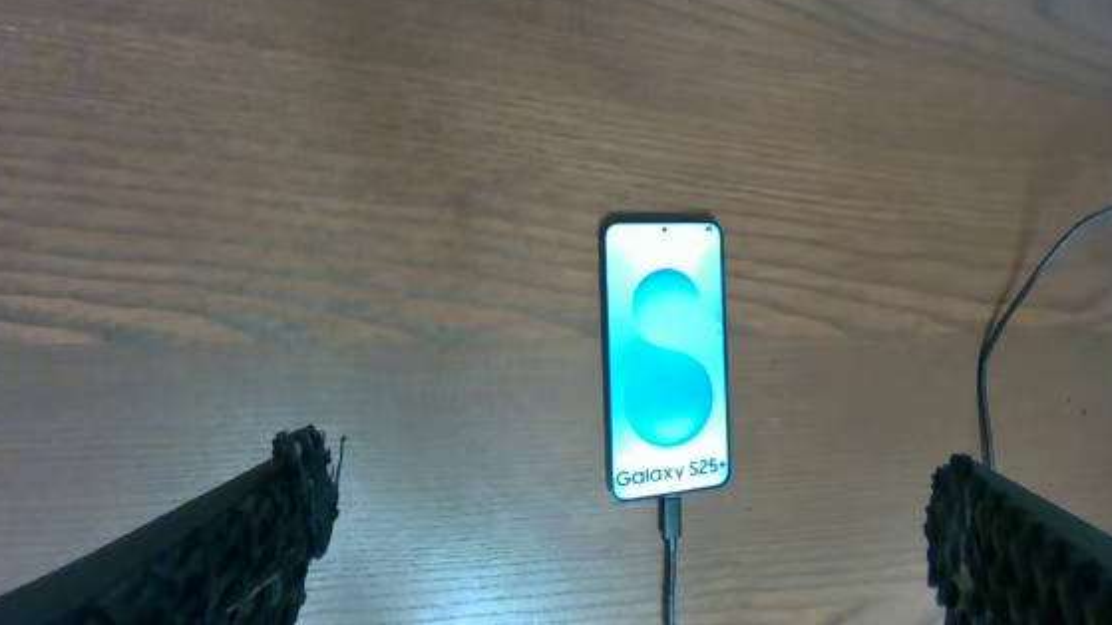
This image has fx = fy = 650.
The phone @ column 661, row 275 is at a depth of 0.372 meters.
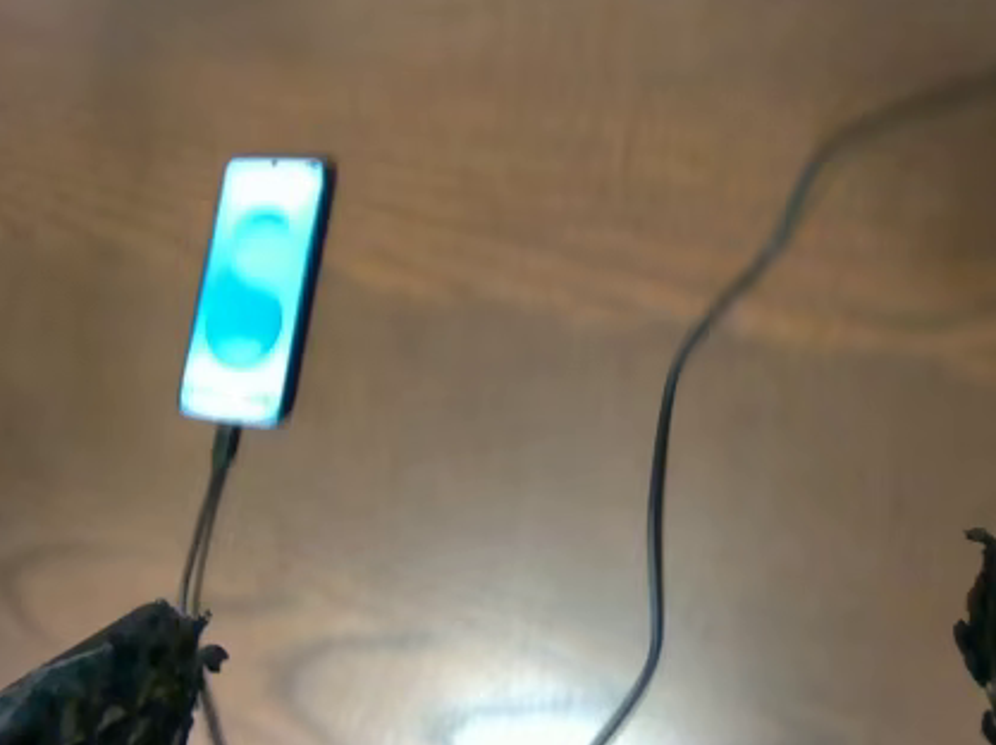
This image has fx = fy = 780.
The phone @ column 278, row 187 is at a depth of 0.465 meters.
